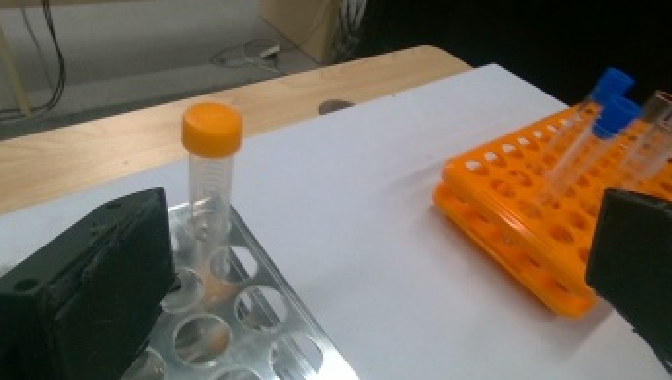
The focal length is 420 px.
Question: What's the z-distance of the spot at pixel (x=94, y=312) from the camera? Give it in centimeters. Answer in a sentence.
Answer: From the lens, the spot at pixel (x=94, y=312) is about 6.3 cm away.

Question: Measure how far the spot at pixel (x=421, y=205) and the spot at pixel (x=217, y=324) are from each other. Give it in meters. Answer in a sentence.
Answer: A string stretched from the spot at pixel (x=421, y=205) to the spot at pixel (x=217, y=324) would measure 0.211 m.

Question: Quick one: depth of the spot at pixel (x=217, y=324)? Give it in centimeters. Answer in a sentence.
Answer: Seen from the camera, the spot at pixel (x=217, y=324) lies at a depth of 14.9 cm.

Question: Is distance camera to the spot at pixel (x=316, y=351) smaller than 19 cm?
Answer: Yes

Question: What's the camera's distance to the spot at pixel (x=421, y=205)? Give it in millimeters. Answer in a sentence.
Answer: Relative to the camera, the spot at pixel (x=421, y=205) sits at a depth of 327 mm.

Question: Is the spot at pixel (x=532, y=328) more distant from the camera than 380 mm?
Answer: No

